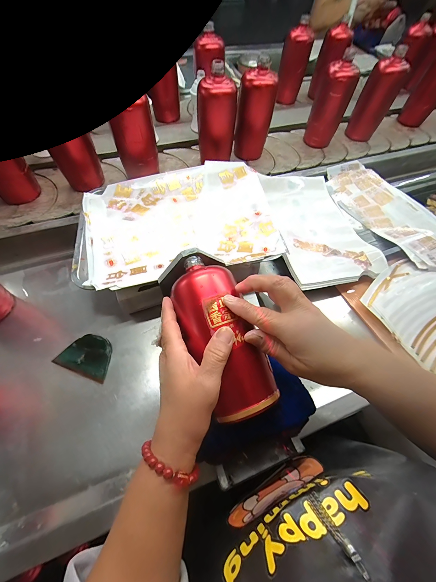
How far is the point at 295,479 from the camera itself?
28.3cm

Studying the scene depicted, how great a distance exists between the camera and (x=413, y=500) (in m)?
0.158

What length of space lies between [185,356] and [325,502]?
0.536 ft

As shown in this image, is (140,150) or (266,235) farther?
(140,150)

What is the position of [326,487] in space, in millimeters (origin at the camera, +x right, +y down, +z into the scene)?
(92, 166, 197)

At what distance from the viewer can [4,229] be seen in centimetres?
45.4

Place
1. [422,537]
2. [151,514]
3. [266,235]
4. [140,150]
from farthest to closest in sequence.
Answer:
[140,150]
[266,235]
[151,514]
[422,537]

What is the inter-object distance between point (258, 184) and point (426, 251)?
0.355m

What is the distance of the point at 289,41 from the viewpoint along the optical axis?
2.302ft

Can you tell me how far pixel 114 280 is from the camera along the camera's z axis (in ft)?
1.116

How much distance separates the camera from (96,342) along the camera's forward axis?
14.15 inches

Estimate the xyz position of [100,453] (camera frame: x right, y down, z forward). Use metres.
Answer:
(-0.147, 0.203, 0.291)

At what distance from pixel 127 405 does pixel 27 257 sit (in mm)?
387

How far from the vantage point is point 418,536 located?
5.63 inches

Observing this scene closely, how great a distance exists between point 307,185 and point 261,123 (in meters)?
0.183

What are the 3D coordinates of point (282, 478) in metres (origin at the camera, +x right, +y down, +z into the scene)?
(0.082, 0.238, 0.296)

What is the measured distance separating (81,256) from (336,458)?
17.99 inches

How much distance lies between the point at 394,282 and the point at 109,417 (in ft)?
1.660

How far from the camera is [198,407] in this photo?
0.194 m

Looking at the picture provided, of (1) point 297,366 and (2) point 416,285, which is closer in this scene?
(1) point 297,366

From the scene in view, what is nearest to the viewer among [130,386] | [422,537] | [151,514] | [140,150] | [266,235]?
[422,537]

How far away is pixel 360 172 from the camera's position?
0.610 meters
